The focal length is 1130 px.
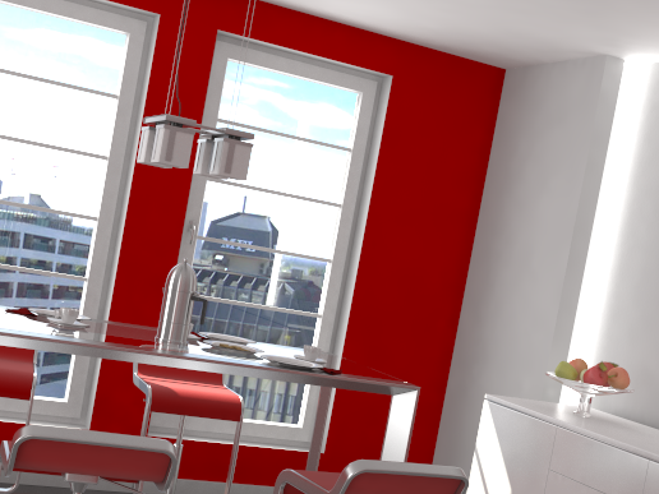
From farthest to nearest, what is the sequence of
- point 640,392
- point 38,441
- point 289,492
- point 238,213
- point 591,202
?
point 238,213
point 591,202
point 640,392
point 289,492
point 38,441

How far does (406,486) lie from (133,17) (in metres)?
3.44

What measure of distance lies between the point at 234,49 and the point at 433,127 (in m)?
1.18

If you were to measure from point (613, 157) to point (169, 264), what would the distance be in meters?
2.33

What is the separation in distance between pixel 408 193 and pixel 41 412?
228cm

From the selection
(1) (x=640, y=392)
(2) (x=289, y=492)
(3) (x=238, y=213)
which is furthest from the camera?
(3) (x=238, y=213)

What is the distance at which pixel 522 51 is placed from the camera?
5.93 meters

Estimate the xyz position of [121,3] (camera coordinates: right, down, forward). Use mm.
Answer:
(-1007, -1181, 5638)

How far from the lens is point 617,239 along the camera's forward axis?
5.61 meters

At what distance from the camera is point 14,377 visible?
4.26 metres

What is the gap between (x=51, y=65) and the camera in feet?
18.5

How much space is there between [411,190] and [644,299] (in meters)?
1.53

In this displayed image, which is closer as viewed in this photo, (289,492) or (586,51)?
(289,492)

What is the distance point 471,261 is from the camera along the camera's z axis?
6.46 metres

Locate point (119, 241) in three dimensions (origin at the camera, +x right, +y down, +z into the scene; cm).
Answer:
(-105, -2, 575)

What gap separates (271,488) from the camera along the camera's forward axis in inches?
239

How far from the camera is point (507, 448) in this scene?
4952mm

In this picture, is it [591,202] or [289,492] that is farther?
[591,202]

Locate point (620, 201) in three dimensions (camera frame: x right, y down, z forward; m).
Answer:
(1.45, -0.23, 5.65)

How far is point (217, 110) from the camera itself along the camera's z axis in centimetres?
597

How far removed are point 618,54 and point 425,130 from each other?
120cm

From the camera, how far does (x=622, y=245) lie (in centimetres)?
556

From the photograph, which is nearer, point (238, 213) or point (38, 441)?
point (38, 441)
